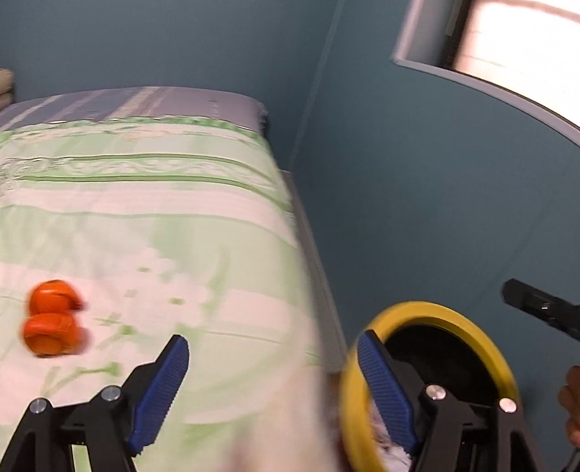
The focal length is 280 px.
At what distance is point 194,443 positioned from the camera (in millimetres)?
154

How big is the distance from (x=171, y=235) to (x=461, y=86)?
0.67 metres

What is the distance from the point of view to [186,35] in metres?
1.17

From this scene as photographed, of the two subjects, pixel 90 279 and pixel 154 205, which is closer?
pixel 90 279

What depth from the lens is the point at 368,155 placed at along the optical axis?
0.89m

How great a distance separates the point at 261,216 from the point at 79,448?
368 mm

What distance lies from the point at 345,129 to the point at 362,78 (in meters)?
0.24

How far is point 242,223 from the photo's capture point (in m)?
0.37

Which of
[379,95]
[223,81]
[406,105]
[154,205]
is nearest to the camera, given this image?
[154,205]

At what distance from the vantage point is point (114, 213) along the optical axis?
34.5 centimetres

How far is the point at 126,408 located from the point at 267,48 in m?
1.69

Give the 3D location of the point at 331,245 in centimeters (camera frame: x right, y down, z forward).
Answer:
(16.7, 3.6, 110.1)

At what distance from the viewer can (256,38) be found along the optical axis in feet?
4.15

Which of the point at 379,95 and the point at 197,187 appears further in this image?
the point at 379,95

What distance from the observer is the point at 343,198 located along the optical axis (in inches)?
41.37

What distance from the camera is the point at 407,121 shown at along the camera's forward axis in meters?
0.69

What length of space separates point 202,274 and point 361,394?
0.20 metres

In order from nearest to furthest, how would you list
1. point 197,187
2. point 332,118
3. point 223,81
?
point 197,187
point 332,118
point 223,81

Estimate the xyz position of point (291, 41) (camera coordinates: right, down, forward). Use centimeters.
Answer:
(2.6, -112.5, 130.4)

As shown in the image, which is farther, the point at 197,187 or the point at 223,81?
the point at 223,81

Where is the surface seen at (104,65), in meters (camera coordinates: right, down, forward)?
(-1.075, -1.075, 1.142)

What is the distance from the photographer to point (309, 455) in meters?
0.18

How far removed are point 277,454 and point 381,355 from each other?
155 mm
